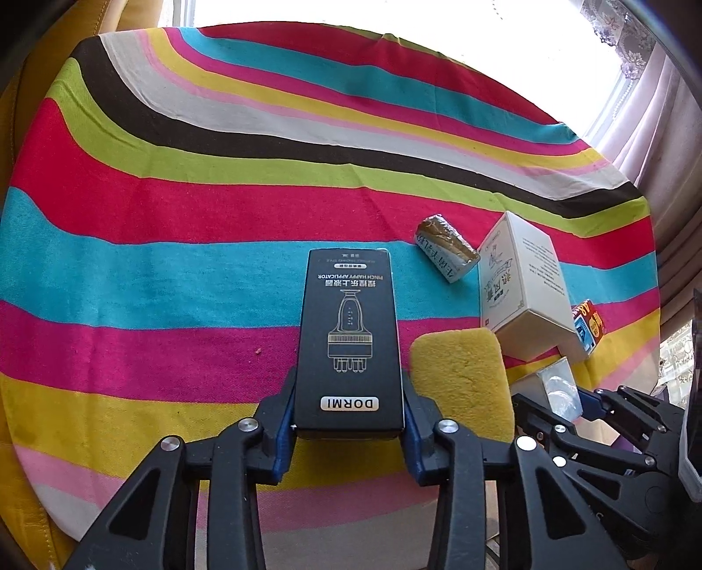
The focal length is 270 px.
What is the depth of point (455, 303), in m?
0.180
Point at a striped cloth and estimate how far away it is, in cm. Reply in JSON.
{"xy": [184, 169], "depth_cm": 18.7}
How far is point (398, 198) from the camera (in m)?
0.230
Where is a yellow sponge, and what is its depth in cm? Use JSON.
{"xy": [456, 367], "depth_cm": 12.2}
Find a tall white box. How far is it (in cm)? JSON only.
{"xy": [525, 305], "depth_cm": 12.7}
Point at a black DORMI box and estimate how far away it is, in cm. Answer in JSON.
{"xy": [349, 379], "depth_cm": 9.2}
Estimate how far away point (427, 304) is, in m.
0.174
